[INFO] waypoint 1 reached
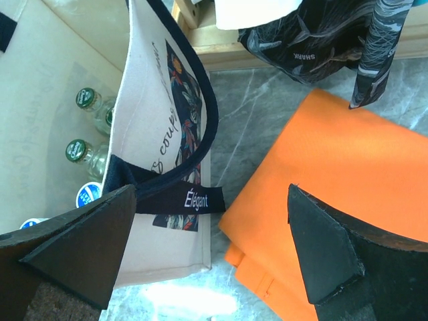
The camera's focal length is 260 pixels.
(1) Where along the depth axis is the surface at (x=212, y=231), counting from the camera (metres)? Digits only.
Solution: 0.396
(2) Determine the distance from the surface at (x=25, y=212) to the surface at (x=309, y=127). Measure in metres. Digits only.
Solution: 0.354
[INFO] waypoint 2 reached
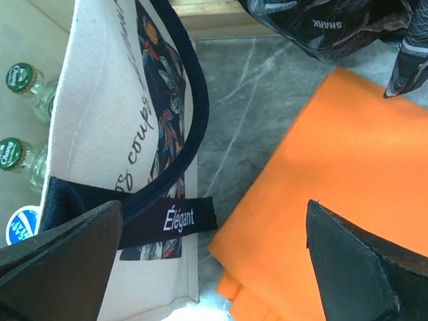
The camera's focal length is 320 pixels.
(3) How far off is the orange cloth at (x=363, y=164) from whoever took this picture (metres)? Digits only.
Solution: 0.311
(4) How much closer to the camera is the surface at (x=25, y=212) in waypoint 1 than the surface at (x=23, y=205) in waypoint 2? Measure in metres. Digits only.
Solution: 0.045
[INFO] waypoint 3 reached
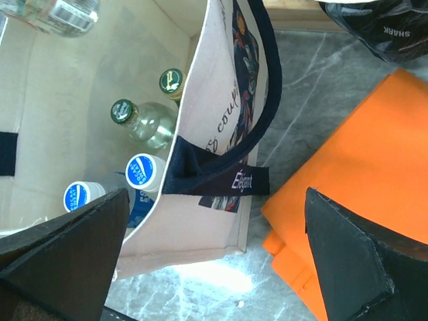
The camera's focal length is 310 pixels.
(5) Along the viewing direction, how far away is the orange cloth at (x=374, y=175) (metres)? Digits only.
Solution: 0.338
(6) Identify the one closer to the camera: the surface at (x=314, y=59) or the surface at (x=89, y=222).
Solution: surface at (x=89, y=222)
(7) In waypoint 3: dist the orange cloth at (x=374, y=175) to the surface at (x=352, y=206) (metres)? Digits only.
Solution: 0.044
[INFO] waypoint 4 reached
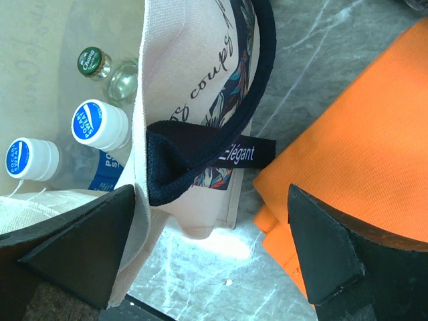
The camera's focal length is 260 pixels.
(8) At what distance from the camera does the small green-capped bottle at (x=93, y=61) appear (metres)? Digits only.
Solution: 0.228
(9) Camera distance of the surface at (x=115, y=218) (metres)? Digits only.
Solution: 0.122
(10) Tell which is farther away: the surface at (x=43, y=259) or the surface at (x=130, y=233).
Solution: surface at (x=130, y=233)
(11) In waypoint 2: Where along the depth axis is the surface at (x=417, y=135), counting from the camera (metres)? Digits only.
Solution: 0.308
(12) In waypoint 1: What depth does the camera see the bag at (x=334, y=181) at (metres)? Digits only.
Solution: 0.333
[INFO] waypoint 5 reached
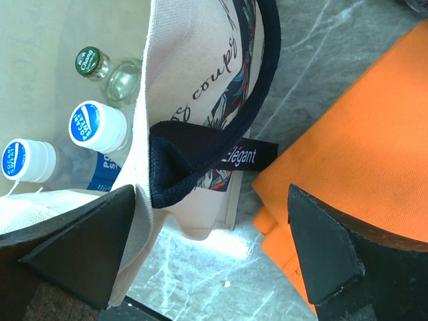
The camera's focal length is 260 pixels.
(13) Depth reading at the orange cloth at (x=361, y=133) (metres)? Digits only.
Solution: 0.258
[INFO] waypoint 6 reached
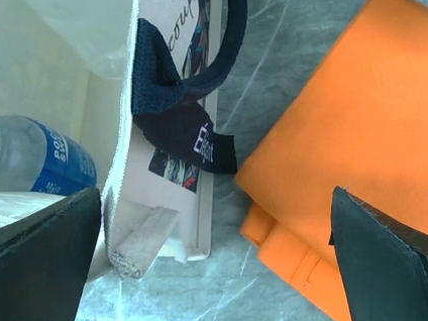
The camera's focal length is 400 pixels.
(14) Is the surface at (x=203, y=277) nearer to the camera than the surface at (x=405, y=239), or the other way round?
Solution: surface at (x=405, y=239)
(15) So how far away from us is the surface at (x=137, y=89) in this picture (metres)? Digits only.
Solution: 0.143
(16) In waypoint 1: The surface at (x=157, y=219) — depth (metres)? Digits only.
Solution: 0.262
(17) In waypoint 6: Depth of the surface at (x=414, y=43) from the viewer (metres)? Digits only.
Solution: 0.350
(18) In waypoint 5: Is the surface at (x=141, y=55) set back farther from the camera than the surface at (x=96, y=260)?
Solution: Yes
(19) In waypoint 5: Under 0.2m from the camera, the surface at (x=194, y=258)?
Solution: No
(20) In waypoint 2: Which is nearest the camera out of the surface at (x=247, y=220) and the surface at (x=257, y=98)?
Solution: surface at (x=247, y=220)
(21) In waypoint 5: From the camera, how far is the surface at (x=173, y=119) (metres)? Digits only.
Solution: 0.140
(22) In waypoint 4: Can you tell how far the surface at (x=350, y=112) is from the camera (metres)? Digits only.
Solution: 0.264
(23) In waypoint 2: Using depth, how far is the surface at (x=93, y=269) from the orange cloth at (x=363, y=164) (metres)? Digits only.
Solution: 0.275
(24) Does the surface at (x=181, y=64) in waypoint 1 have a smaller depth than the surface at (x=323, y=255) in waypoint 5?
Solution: No
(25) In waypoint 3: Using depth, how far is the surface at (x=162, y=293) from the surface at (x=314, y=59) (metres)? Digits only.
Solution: 0.404
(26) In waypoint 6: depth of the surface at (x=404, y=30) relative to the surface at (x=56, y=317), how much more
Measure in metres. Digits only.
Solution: 0.237
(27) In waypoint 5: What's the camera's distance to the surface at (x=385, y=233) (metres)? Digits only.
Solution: 0.079
